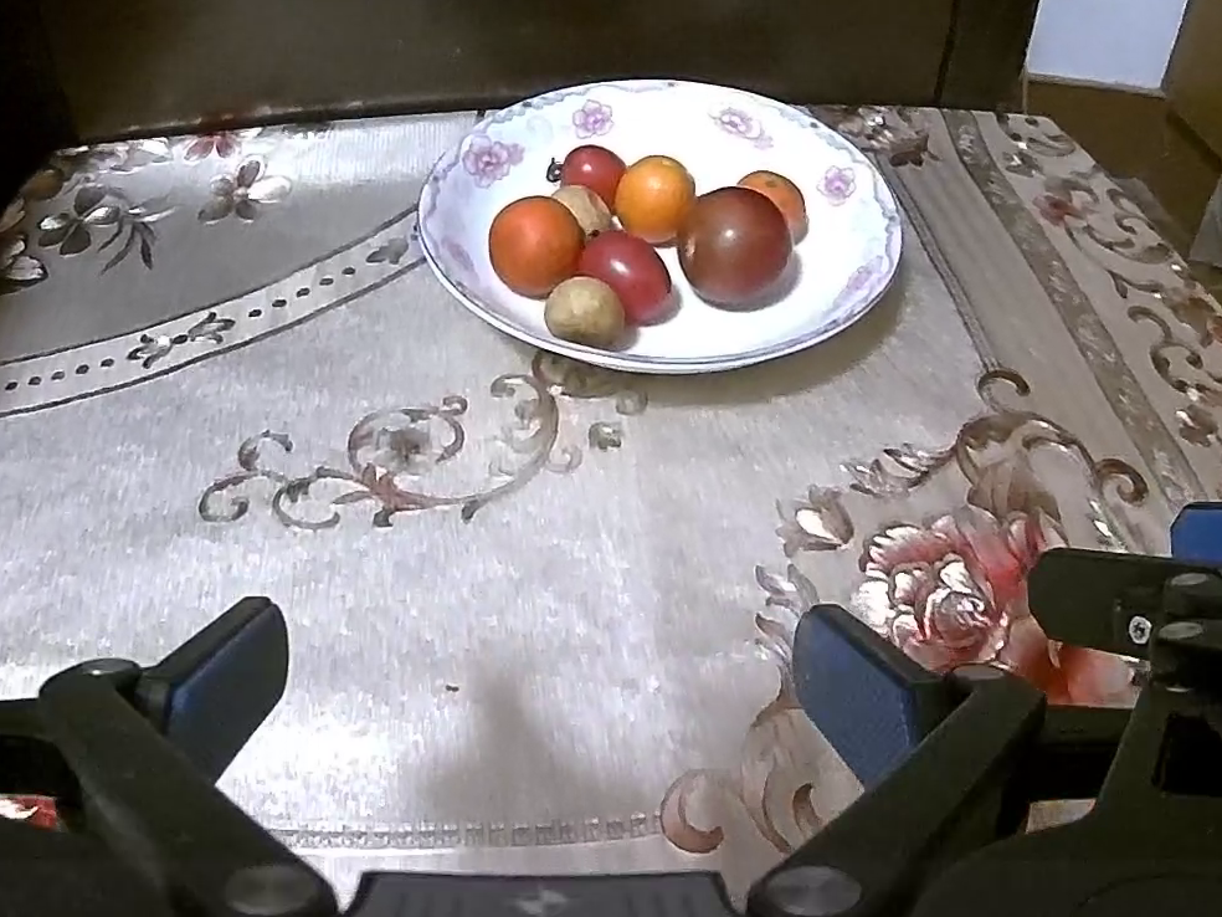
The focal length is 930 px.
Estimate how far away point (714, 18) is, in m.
0.397
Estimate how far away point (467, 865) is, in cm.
20.3
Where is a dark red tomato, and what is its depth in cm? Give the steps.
Pixel: (737, 246)
Endpoints: (725, 188), (745, 309)
Apparent size = √((745 - 725)² + (309 - 188)²) = 123 px
Actual size ≈ 4.3 cm
Distance = focal length × actual size / apparent size = 930 × 4.3 / 123 = 32.5 cm
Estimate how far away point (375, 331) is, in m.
0.336
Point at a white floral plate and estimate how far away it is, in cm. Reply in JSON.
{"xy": [853, 185], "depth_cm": 34.4}
